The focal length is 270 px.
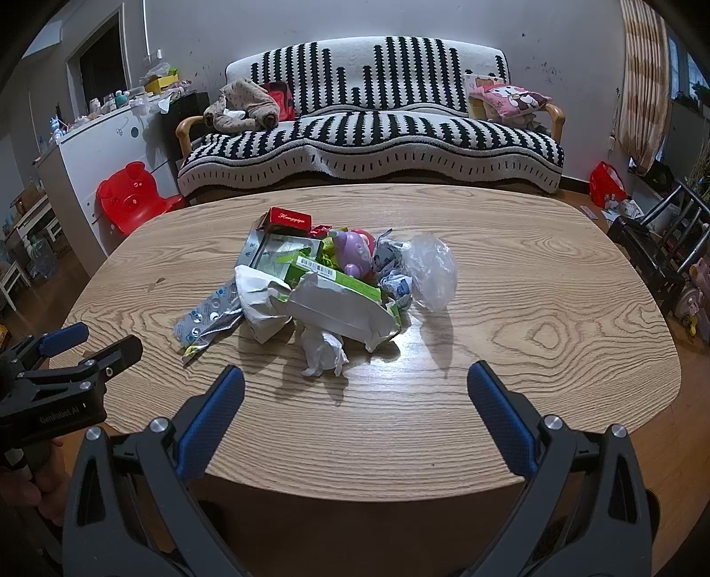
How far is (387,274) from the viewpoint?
0.306 m

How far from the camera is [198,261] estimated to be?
0.404m

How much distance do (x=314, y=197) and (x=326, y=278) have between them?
33.0cm

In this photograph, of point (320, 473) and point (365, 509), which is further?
point (320, 473)

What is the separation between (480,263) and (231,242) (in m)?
0.399

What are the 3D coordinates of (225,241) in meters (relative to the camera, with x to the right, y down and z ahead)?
(-0.231, -0.088, 0.437)

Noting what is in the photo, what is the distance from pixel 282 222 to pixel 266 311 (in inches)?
4.52

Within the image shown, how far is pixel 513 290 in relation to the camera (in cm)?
30.9

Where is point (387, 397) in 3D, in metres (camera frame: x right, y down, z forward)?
(0.028, 0.096, 0.233)

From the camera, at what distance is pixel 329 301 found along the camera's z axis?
236 mm

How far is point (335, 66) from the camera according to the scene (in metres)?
1.052

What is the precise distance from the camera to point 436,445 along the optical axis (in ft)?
0.642

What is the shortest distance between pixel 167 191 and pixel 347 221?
1.555 metres

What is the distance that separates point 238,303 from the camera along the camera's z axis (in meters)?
0.304

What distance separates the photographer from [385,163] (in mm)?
885

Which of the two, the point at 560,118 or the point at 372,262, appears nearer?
the point at 372,262

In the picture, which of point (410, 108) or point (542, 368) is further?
point (410, 108)
